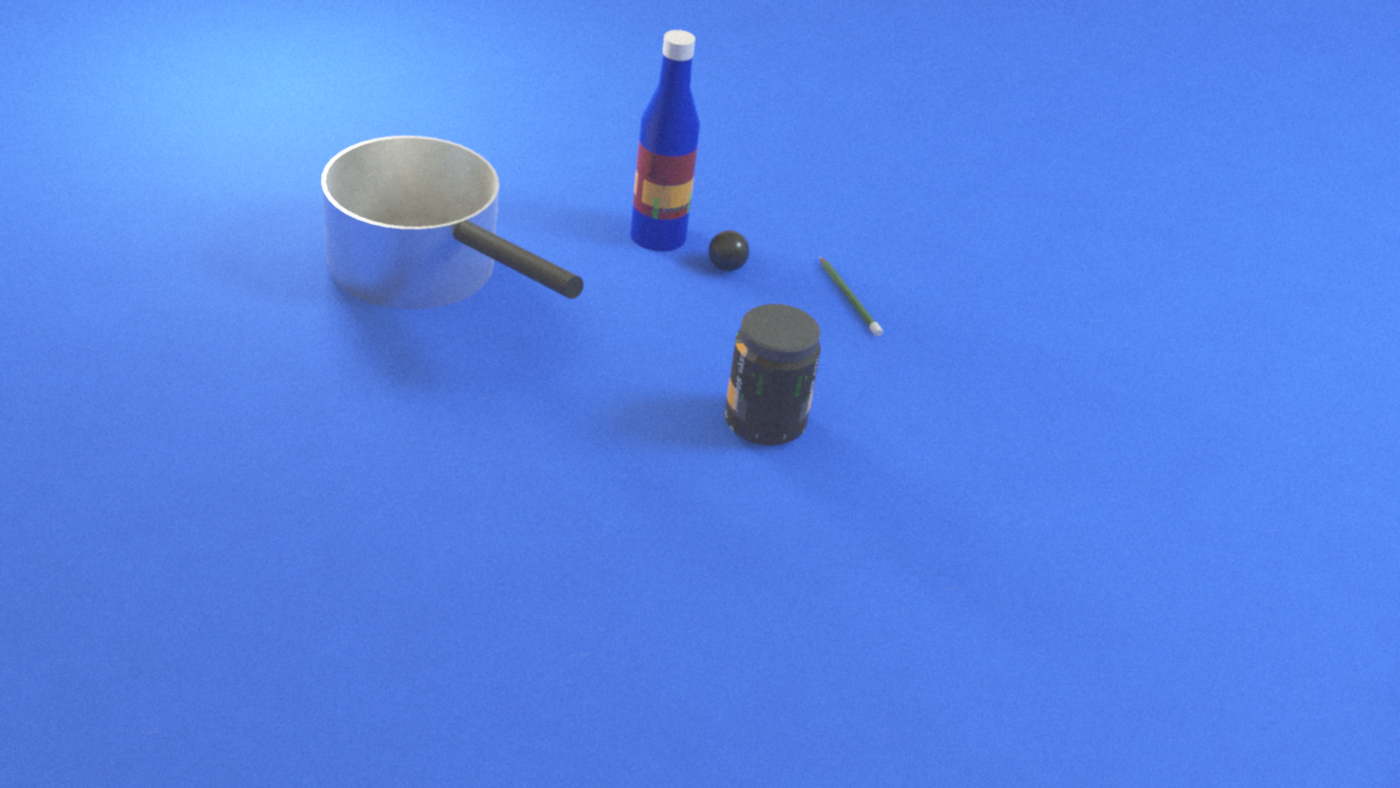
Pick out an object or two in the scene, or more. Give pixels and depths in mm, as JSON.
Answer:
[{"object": "ball", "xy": [729, 250], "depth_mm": 1708}, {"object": "bottle", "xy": [667, 152], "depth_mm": 1679}]

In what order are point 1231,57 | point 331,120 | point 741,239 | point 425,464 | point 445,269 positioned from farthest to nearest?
point 1231,57 > point 331,120 > point 741,239 > point 445,269 > point 425,464

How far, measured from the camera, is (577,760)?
1223 mm

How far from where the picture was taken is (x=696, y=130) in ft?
5.516

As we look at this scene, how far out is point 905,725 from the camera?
4.208 ft

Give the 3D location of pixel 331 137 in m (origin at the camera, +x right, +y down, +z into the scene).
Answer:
(-0.409, -0.285, 1.861)

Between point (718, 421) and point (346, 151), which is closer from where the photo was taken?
point (718, 421)

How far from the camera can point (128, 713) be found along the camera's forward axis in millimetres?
1213

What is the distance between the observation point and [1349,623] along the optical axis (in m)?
1.423

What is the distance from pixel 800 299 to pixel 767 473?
27.7 centimetres

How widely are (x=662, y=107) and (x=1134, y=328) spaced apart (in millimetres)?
538

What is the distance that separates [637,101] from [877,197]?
323 mm

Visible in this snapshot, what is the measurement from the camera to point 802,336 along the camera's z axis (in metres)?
1.472

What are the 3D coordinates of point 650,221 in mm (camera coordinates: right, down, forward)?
(-51, -178, 1732)

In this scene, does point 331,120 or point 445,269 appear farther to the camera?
point 331,120

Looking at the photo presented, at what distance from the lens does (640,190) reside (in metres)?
1.720

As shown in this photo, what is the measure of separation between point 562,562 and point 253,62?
89.5 cm

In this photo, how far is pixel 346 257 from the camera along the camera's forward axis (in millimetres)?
1612
